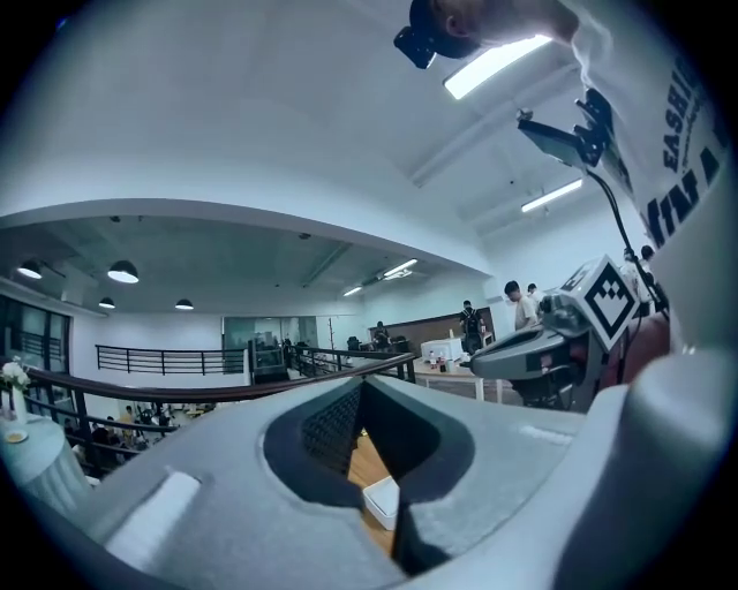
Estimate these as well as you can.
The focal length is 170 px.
point x=292, y=281 vs point x=451, y=148 nearer camera ... point x=451, y=148
point x=261, y=267 vs point x=359, y=167 closest ... point x=359, y=167
camera range to point x=472, y=272 ... 3.3 metres
point x=265, y=300 observed depth ... 5.2 metres
distance from camera to point x=260, y=379 ... 5.2 metres
direct distance point x=451, y=148–point x=472, y=272 ... 2.4 metres
